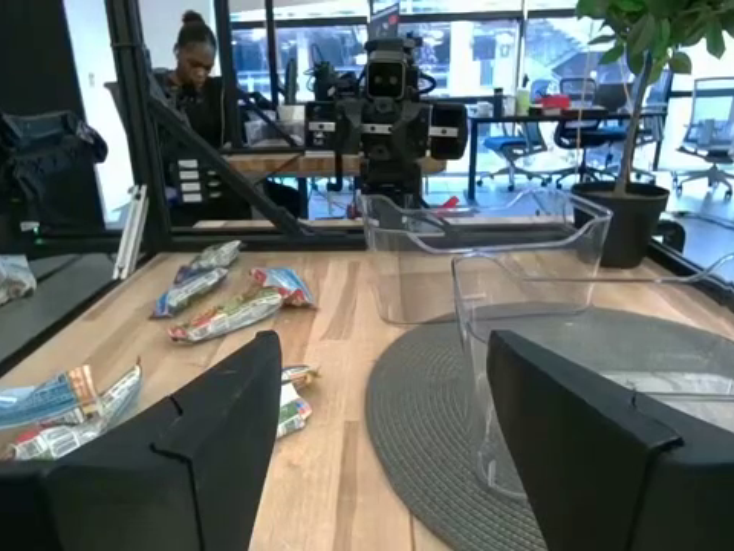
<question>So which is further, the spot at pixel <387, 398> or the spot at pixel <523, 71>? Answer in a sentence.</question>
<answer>That would be the spot at pixel <523, 71>.</answer>
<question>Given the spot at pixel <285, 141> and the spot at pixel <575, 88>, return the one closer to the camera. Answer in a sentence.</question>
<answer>The closer one is the spot at pixel <285, 141>.</answer>
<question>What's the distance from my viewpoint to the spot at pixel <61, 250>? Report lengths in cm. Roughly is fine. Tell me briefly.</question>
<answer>About 80 cm from the camera.</answer>
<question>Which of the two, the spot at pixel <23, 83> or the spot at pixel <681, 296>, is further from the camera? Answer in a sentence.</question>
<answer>The more distant is the spot at pixel <23, 83>.</answer>
